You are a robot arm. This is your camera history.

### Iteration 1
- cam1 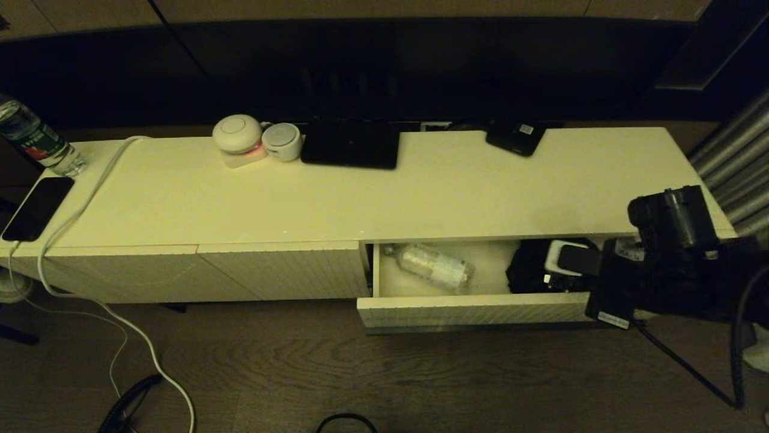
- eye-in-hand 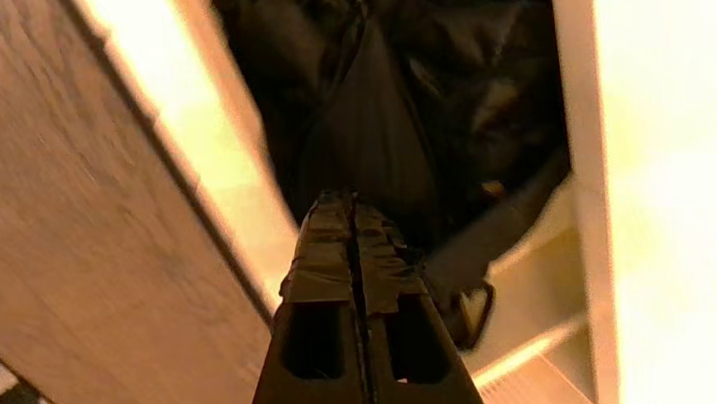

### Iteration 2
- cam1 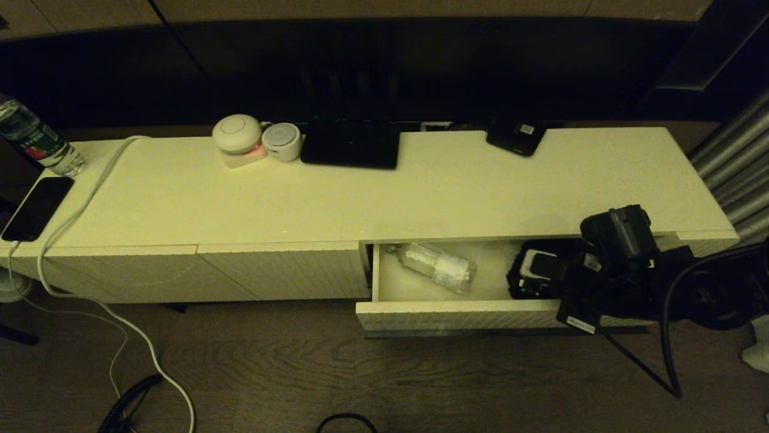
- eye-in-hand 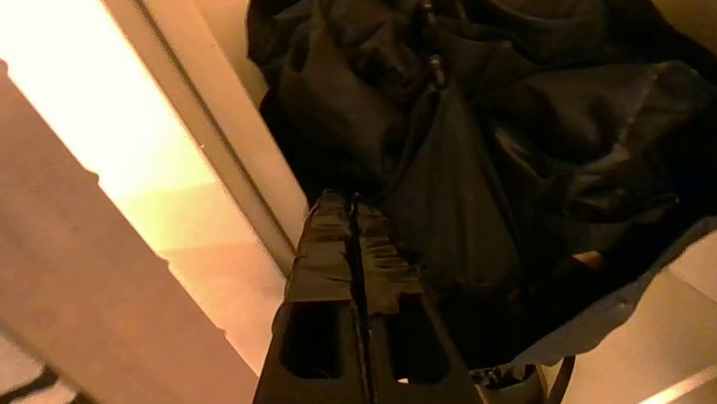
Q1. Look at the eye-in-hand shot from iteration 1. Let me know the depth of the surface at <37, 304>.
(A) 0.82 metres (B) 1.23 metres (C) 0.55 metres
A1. (C)

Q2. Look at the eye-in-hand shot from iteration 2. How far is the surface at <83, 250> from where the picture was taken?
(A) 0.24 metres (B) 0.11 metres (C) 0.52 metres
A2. (C)

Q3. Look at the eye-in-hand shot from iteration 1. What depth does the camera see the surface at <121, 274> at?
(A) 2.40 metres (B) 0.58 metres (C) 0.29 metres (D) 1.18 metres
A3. (B)

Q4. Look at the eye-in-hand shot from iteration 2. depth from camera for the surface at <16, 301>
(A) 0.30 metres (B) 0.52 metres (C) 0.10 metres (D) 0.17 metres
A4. (B)

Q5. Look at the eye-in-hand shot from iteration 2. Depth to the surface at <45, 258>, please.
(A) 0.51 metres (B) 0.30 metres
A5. (A)

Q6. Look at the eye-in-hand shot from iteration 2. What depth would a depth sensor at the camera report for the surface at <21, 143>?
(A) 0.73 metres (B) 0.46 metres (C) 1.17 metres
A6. (B)

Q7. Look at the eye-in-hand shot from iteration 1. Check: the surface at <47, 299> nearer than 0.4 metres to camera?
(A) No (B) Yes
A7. (A)

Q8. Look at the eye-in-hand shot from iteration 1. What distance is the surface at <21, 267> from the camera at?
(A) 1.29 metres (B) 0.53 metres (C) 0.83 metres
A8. (B)

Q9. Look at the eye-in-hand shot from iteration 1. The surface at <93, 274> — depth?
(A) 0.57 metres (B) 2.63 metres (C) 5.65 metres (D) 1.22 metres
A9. (A)

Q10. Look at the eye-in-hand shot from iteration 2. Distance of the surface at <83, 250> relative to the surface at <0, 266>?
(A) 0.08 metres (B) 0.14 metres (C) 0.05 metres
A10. (A)

